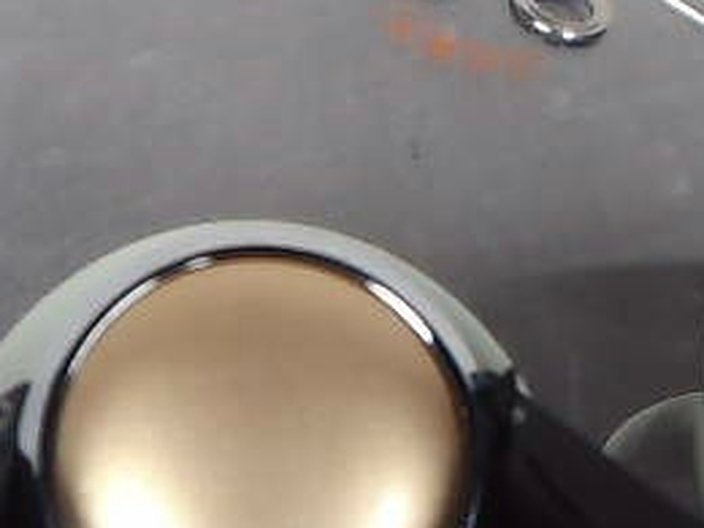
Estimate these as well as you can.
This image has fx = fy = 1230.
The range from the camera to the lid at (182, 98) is 699 mm.
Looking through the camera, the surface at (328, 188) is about 615 mm away.
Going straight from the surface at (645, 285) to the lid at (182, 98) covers 297 mm.
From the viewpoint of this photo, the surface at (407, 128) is 630 mm away.
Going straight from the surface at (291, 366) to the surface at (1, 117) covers 667 mm.
